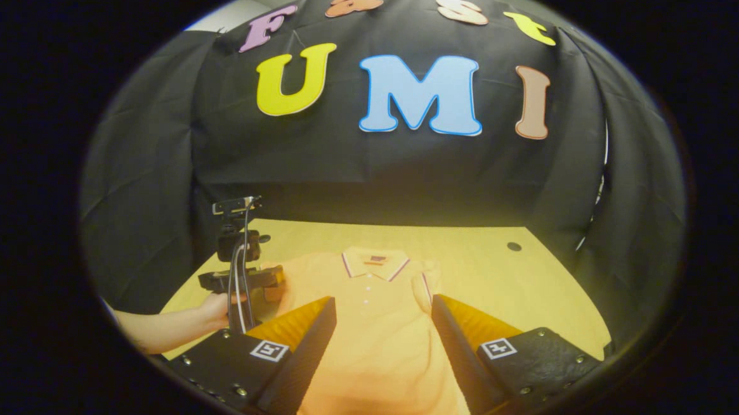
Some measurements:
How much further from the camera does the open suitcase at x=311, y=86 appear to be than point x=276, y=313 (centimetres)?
Can't see any open suitcase

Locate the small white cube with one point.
No small white cube in this image

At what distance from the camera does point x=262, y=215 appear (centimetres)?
71.1 cm

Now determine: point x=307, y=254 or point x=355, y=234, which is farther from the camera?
Point x=355, y=234

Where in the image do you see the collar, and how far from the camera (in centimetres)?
x=375, y=264, 48.4 cm

